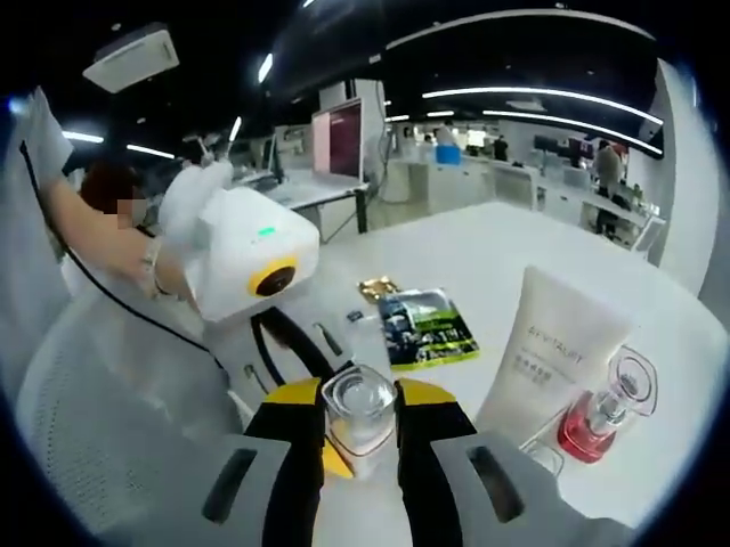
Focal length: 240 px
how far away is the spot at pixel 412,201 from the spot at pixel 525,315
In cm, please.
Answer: 375.1 centimeters
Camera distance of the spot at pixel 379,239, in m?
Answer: 0.629 meters
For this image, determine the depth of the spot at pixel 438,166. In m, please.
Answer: 2.599 meters
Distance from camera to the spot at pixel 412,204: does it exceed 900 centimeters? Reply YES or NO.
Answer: NO
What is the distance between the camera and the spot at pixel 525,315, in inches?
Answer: 3.7 inches
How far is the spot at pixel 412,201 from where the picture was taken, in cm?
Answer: 358.8 centimeters
